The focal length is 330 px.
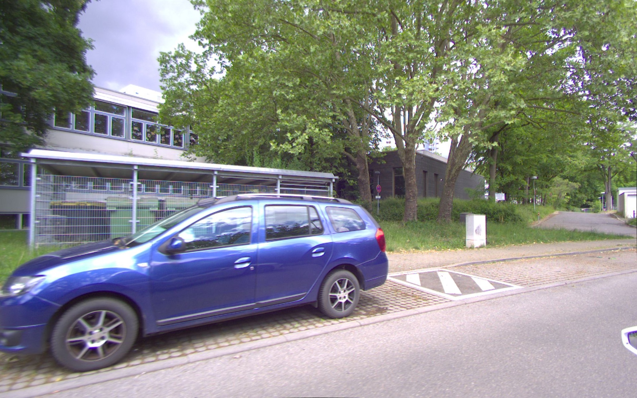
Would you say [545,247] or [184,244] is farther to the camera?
[545,247]

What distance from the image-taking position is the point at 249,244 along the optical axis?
11.8 feet

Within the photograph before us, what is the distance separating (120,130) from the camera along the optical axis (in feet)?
82.2

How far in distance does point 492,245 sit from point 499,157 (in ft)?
86.5

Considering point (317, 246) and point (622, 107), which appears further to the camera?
point (622, 107)

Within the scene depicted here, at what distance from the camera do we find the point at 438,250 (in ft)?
31.8

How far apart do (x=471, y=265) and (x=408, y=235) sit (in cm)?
391

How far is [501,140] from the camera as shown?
31.8 meters

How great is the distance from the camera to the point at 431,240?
1147 centimetres

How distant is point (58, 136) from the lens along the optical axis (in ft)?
70.5

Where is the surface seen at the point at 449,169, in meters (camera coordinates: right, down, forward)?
(7.19, -1.73, 18.24)

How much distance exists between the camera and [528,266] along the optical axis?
766cm

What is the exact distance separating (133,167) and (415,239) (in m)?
8.64

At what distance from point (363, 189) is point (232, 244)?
1764 centimetres

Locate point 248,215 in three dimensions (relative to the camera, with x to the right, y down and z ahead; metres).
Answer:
(-0.82, 0.15, 3.72)

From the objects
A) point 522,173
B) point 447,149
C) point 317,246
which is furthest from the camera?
point 522,173

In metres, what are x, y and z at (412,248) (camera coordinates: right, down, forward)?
(2.80, 1.38, 9.95)

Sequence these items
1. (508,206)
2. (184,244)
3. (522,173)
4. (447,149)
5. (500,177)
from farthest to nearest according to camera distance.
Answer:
(522,173) > (500,177) > (508,206) > (447,149) > (184,244)

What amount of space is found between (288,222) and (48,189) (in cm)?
883

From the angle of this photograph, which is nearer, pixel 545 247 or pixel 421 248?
pixel 421 248

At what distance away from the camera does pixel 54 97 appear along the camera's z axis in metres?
9.90

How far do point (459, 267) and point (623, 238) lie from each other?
11.6 m

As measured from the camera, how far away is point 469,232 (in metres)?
11.0
